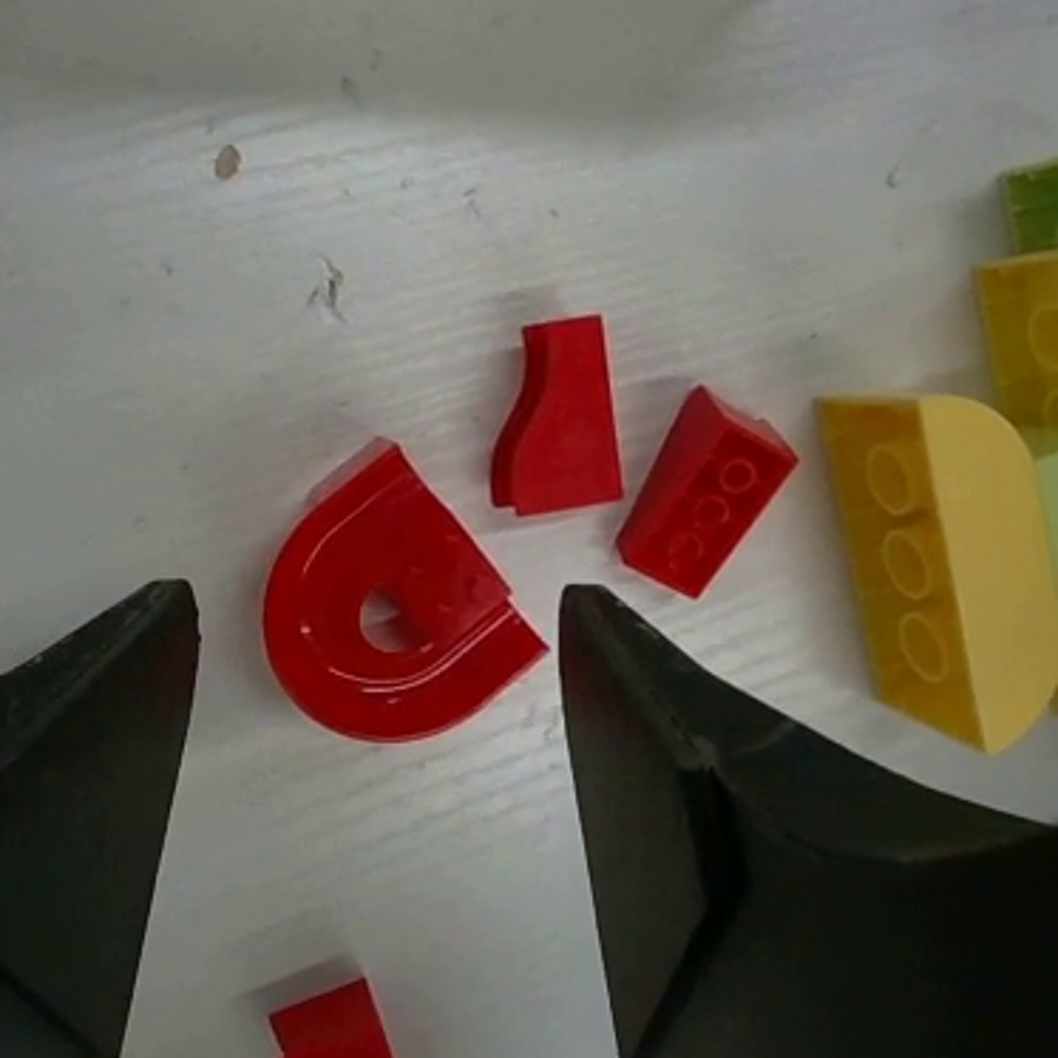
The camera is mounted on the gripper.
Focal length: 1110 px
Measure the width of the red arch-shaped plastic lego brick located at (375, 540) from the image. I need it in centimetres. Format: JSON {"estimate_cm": 3.8}
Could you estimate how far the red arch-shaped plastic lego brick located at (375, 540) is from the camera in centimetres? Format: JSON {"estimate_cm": 17.8}
